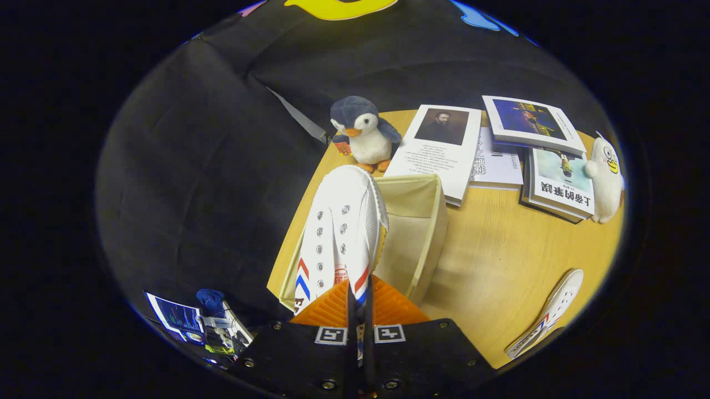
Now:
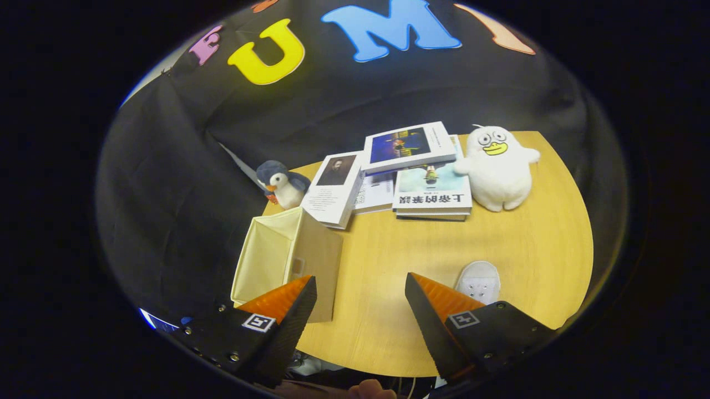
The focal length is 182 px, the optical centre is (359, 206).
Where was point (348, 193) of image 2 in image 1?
[471, 159]
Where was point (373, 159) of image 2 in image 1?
[505, 125]
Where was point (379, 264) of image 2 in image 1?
[494, 258]
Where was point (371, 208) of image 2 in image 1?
[493, 183]
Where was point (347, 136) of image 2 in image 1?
[444, 90]
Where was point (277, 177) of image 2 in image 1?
[366, 119]
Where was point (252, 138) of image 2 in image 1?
[311, 78]
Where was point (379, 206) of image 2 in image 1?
[502, 184]
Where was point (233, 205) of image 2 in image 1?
[277, 154]
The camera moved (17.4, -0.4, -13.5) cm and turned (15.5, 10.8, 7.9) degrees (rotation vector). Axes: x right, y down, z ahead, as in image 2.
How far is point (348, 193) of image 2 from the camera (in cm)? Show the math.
Match in image 1: (471, 159)
Lens distortion: too large to triangulate
Estimated depth ≈ 48.0 cm
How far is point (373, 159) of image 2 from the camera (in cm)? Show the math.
Match in image 1: (505, 125)
Lens distortion: too large to triangulate
Estimated depth ≈ 46.6 cm
